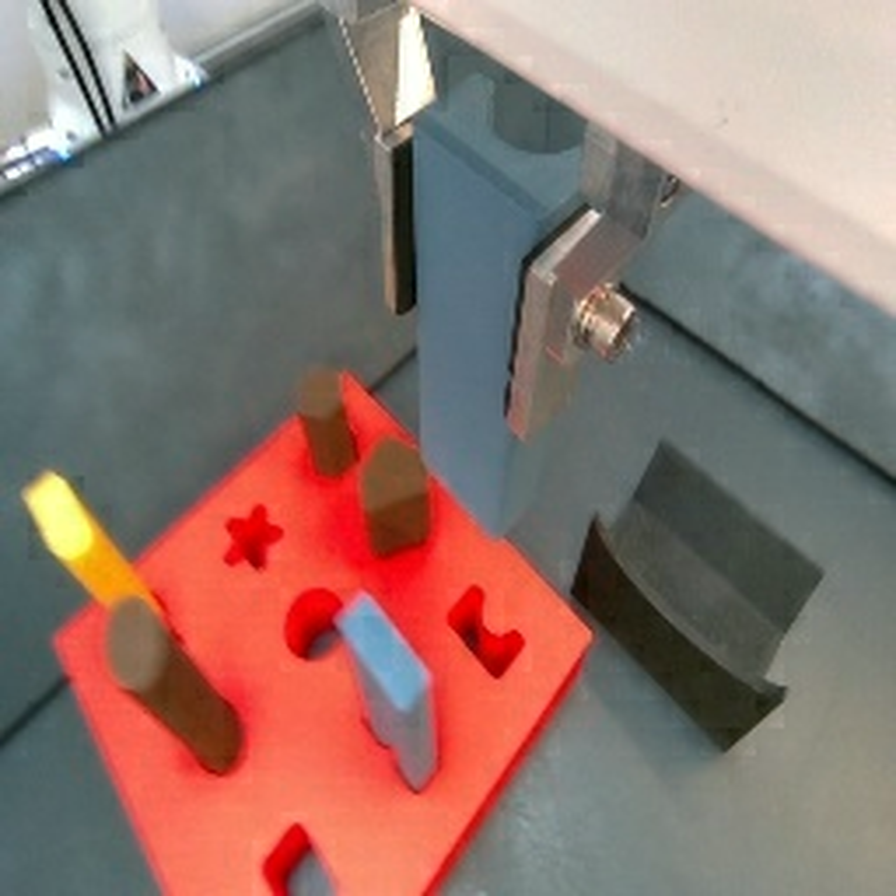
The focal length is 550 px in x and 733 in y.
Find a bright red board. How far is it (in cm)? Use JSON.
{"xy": [309, 761], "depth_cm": 29.4}
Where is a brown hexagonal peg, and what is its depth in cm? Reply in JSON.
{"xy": [393, 477], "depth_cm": 31.5}
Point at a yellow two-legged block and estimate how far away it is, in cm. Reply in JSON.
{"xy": [71, 530], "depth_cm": 24.6}
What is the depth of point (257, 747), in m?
0.298
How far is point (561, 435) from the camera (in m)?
0.452
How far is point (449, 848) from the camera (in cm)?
27.3
